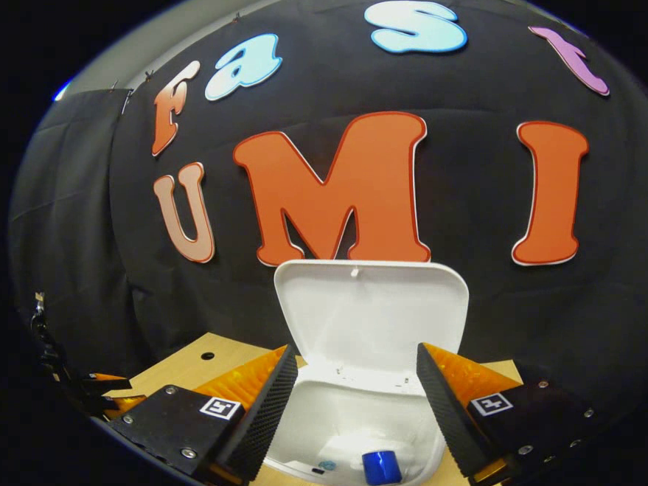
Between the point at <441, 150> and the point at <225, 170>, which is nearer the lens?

The point at <441, 150>.

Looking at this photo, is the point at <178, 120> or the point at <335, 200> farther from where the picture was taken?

The point at <178, 120>.

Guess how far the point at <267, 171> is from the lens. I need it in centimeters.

36.8 cm.

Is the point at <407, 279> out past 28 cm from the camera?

No.

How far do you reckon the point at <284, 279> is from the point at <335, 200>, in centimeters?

19.1 cm.

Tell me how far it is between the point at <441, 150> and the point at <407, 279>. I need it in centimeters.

22.7 cm.

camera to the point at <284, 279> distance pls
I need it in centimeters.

18.7 cm.

